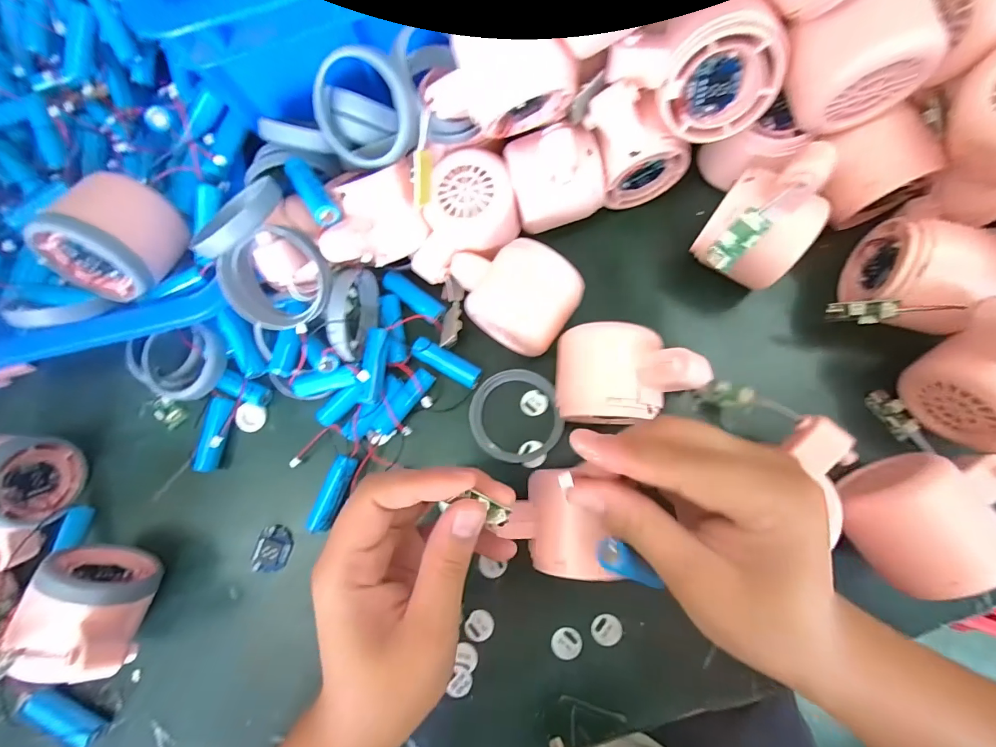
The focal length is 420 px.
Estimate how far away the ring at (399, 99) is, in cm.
23.9
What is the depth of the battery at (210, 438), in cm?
28.5
